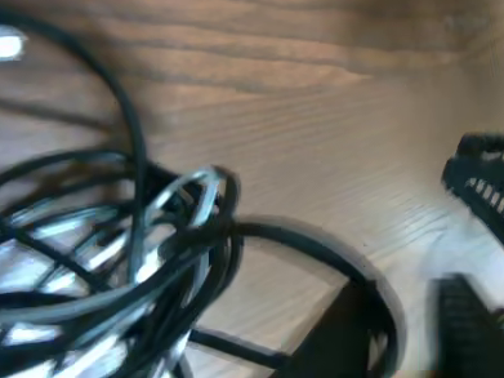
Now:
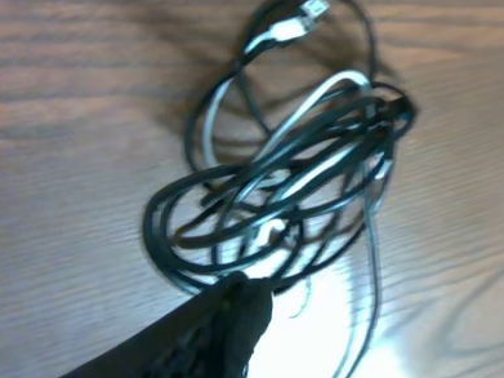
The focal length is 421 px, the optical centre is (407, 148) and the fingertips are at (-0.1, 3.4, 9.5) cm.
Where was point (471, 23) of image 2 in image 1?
[267, 57]
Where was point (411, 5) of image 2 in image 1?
[188, 27]
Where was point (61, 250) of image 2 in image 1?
out of view
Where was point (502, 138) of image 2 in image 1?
[296, 193]
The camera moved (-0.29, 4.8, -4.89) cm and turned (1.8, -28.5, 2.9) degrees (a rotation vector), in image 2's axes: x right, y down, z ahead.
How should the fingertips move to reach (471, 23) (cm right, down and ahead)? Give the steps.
In image 1: (267, 57)
Lens distortion: small
Without the rotation = (267, 57) rotated by (-1.8, 28.5, -2.9) degrees = (478, 76)
Shift in y = 76 − 23 = 53 px
Pixels from centre = 76 − 148 = -72 px
Depth = (focal length × move down − pixels from centre × move ahead) ÷ shift = (421 × 4.8 − (-72) × (-4.89)) ÷ 53 = (2020.8 − 352.08) ÷ 53 = 1668.72 ÷ 53 = 31.5 cm
Right of the camera = (x − centre x) × depth ÷ focal length = (471 − 407) × 31.5 ÷ 421 = 4.8 cm
Down from the camera = (y − centre y) × depth ÷ focal length = (23 − 148) × 31.5 ÷ 421 = -9.4 cm
From the fingertips = (right, down, depth) − fingertips = (4.8, -9.4, 31.5) − (-0.1, 3.4, 9.5) = (4.9, -12.8, 22.0) cm
Between the fingers? no
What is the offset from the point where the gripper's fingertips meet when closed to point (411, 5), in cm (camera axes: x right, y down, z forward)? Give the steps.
In image 1: (188, 27)
Lens distortion: small
Without the rotation = (188, 27) rotated by (-1.8, 28.5, -2.9) degrees = (410, 59)
Shift in y = 59 − 5 = 54 px
Pixels from centre = 59 − 148 = -89 px
Depth = (focal length × move down − pixels from centre × move ahead) ÷ shift = (421 × 4.8 − (-89) × (-4.89)) ÷ 54 = (2020.8 − 435.21) ÷ 54 = 1585.59 ÷ 54 = 29.4 cm
Right of the camera = (x − centre x) × depth ÷ focal length = (411 − 407) × 29.4 ÷ 421 = 0.3 cm
Down from the camera = (y − centre y) × depth ÷ focal length = (5 − 148) × 29.4 ÷ 421 = -10.0 cm
From the fingertips = (right, down, depth) − fingertips = (0.3, -10.0, 29.4) − (-0.1, 3.4, 9.5) = (0.4, -13.4, 19.9) cm
Between the fingers? no
